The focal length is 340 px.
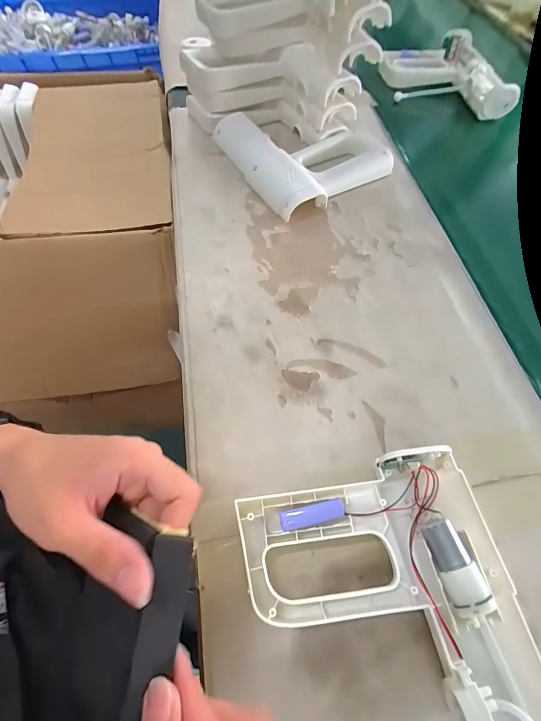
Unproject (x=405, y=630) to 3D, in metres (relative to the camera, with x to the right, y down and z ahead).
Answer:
(0.099, 0.197, 0.247)

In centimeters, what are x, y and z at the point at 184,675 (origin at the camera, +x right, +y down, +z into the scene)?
(-4.3, 15.7, 16.8)

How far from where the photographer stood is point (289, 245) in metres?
0.428

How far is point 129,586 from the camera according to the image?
0.535ft

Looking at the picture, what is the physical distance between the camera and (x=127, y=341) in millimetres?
495

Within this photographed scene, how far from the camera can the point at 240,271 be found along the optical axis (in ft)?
1.329

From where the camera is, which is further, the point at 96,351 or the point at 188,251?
the point at 96,351

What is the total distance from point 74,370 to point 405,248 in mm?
485

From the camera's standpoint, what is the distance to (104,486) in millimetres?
191

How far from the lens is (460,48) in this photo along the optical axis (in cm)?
63.7

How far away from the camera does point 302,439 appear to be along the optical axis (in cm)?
31.6

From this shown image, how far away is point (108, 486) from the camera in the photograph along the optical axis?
192mm

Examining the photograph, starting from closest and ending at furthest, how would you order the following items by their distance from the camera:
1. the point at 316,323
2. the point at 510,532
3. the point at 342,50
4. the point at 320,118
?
the point at 510,532
the point at 316,323
the point at 342,50
the point at 320,118

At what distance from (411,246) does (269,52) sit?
35.9cm

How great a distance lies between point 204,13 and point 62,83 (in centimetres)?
37.4

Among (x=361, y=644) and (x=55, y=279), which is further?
(x=55, y=279)

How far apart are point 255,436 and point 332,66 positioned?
0.467 m

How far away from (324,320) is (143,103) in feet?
1.902

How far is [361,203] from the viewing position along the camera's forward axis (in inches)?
18.27

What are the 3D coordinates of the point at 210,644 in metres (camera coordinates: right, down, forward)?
(-0.043, 0.204, 0.244)

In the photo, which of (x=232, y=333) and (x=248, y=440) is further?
(x=232, y=333)

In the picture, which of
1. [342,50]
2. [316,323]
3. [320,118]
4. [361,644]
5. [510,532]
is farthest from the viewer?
[320,118]

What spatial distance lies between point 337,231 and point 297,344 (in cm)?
17.8
